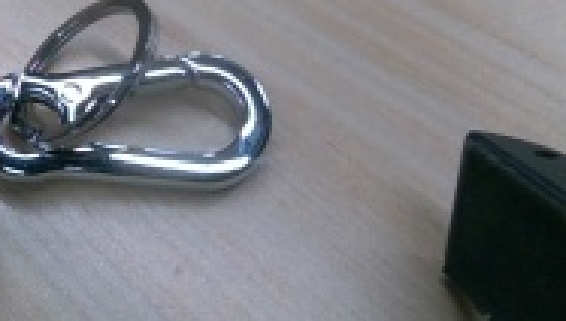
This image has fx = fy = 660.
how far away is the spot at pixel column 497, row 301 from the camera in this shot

about 8.8 centimetres

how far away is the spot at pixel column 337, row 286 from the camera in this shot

about 10.7 centimetres

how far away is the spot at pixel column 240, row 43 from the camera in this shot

about 12.5 centimetres

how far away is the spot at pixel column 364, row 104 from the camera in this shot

about 12.3 centimetres

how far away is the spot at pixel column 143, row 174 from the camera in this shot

about 10.5 centimetres

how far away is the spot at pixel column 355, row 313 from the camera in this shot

about 10.6 centimetres

